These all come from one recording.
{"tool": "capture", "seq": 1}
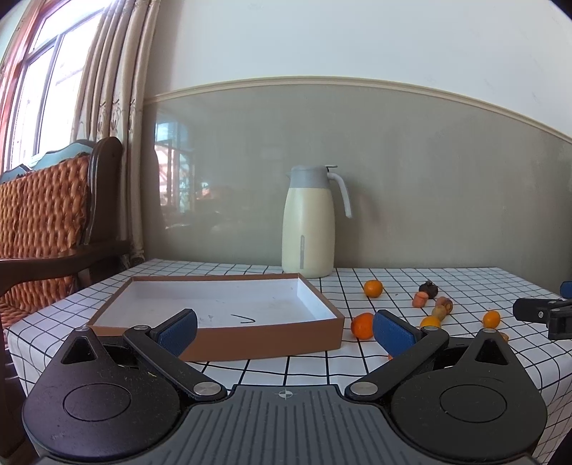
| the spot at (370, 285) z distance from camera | 0.512m. |
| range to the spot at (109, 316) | 0.322m. |
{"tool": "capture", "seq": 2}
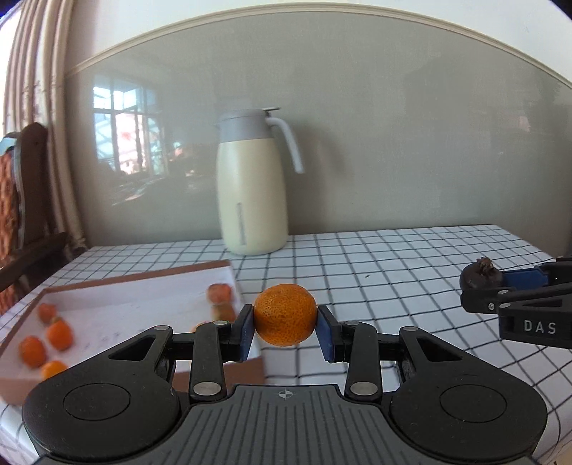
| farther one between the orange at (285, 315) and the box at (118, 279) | The box. |
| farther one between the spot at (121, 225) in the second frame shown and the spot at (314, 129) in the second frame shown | The spot at (121, 225) in the second frame shown. |
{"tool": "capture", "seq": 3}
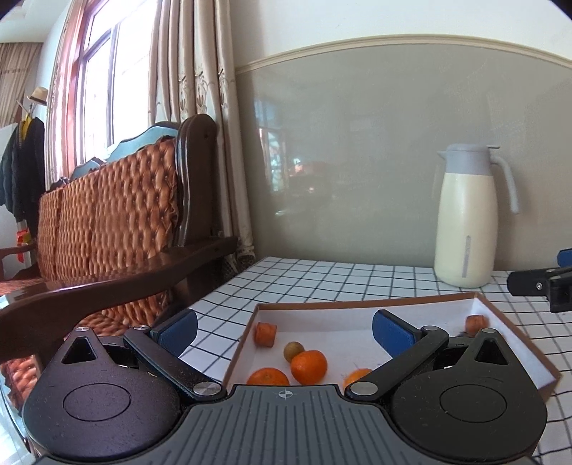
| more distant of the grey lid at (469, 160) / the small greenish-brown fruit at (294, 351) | The grey lid. |
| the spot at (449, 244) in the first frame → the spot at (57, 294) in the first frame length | 1.231m. |
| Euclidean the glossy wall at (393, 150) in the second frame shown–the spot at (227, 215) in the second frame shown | 0.409m. |
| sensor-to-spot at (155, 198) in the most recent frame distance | 0.626m. |
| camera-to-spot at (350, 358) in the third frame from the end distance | 0.312m. |
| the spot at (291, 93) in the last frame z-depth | 0.620m. |
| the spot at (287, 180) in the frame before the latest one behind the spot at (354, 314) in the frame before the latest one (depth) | 0.277m. |
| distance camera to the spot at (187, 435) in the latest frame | 0.042m. |
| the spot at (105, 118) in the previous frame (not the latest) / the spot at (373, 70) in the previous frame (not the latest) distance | 0.696m. |
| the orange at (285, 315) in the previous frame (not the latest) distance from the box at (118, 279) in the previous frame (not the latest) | 0.325m. |
